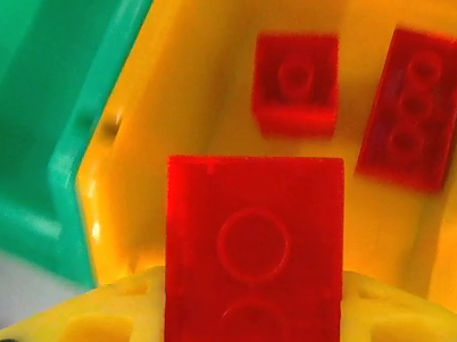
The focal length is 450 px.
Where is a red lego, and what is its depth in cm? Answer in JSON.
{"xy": [255, 227], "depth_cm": 7.5}
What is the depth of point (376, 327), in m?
0.069
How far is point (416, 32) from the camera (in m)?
0.185
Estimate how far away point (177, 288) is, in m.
0.071
